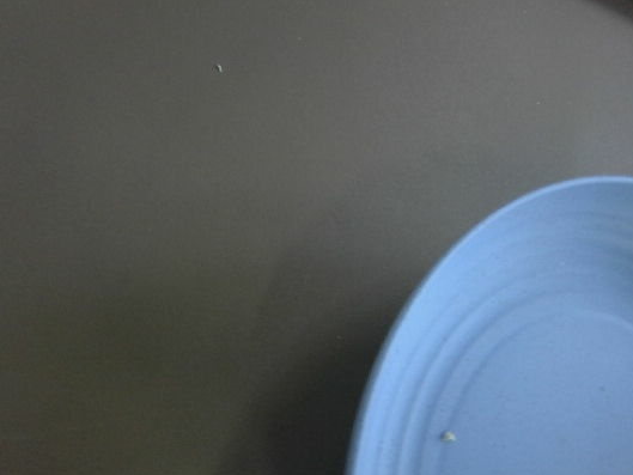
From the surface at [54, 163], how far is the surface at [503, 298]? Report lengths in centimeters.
about 17.4 cm
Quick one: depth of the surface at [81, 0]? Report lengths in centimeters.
about 22.8 cm
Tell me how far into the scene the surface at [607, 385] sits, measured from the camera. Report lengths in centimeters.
about 22.8 cm
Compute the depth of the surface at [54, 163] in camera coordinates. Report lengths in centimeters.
about 20.6 cm
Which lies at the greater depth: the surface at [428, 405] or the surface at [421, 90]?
the surface at [421, 90]
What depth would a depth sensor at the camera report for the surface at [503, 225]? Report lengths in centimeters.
about 19.7 cm
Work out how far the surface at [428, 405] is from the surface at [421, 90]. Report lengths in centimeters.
about 14.3 cm
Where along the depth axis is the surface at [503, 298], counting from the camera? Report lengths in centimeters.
about 20.8 cm
